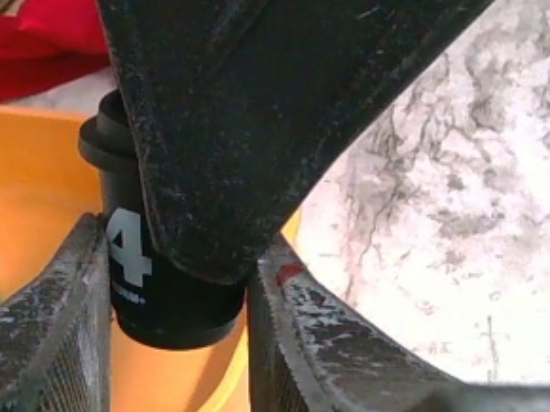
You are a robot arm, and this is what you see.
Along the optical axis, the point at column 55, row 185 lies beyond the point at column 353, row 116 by three hundred thirty-six millimetres.
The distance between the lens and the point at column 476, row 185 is three hundred ninety-four millimetres.
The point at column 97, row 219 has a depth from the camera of one hundred forty millimetres.
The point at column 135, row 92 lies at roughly one hundred millimetres from the camera.
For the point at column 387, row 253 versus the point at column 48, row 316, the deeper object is the point at column 387, row 253.
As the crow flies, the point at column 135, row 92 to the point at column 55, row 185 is three hundred sixty millimetres.
